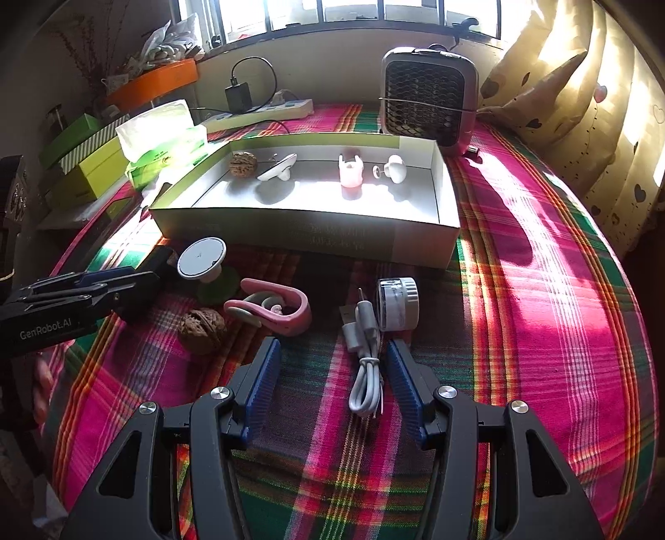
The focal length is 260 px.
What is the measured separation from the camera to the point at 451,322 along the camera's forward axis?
0.434 feet

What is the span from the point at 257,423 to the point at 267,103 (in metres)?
0.55

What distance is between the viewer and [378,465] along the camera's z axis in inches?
3.56

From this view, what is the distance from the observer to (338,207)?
205mm

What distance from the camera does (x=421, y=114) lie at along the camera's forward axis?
23.5cm

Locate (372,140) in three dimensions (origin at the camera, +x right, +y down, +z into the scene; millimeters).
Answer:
(43, -141, 233)

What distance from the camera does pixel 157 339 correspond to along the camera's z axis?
0.460 ft

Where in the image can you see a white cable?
(366,374)

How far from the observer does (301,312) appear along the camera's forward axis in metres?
0.13

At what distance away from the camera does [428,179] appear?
0.738 ft

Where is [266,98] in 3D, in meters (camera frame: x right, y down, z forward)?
(-0.169, -0.475, 0.538)

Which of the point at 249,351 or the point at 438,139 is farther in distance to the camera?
the point at 438,139

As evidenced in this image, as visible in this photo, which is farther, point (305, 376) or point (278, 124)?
point (278, 124)

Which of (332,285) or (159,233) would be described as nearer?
(332,285)

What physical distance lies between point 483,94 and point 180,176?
0.58 m

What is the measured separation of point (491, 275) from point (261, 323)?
15.0 centimetres

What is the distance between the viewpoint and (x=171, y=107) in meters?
0.28

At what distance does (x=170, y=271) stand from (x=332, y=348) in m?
0.13
